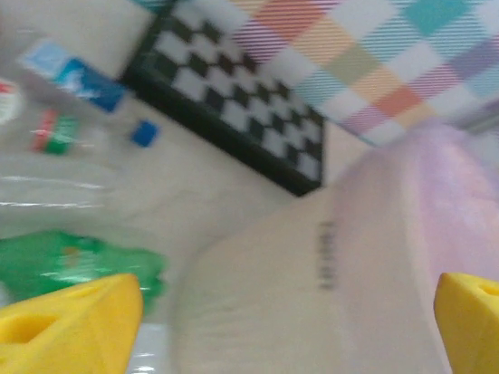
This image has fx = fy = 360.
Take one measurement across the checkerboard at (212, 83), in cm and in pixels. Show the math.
Real size ~ 34.6 cm
Opposite edges: (146, 35), (321, 163)
Apparent size = sqrt((321 - 146)**2 + (163 - 35)**2) = 217 px
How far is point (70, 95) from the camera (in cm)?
34.6
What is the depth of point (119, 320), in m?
0.084
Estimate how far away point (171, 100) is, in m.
0.458
